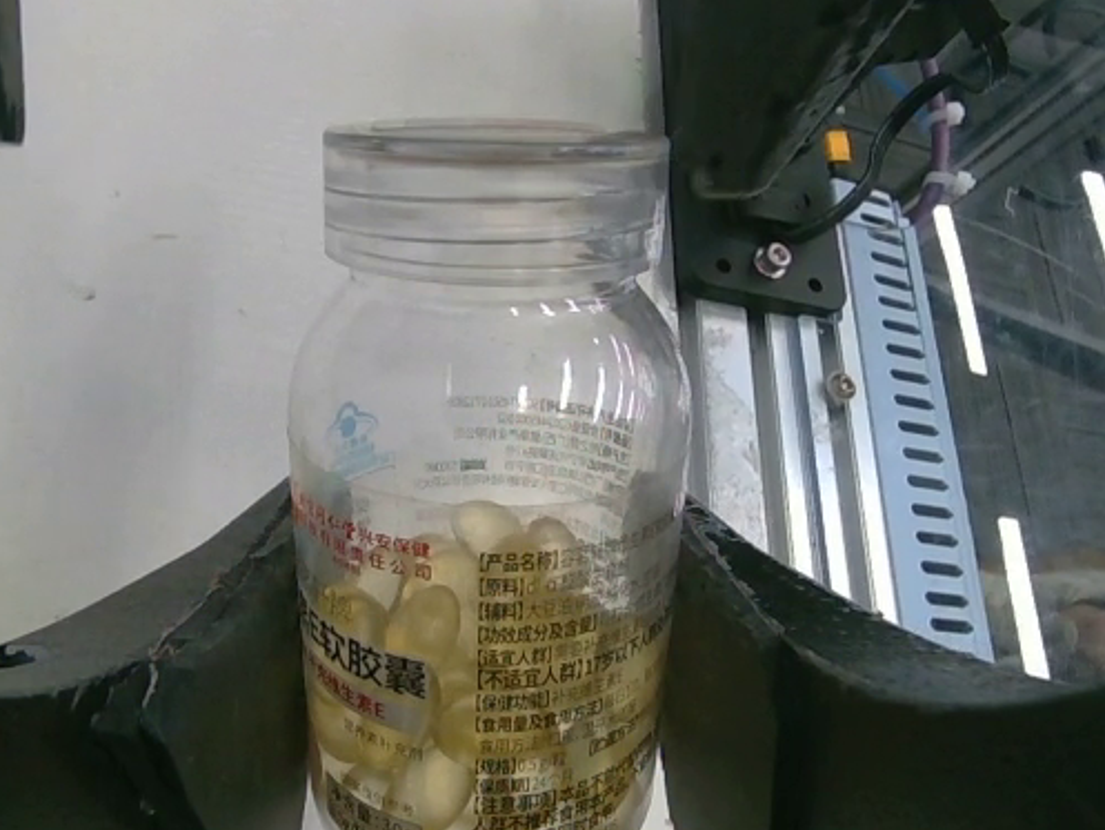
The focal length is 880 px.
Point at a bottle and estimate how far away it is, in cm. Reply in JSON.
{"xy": [490, 406], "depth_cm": 9.1}
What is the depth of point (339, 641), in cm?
10.0
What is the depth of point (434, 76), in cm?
32.8
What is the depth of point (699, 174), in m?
0.11
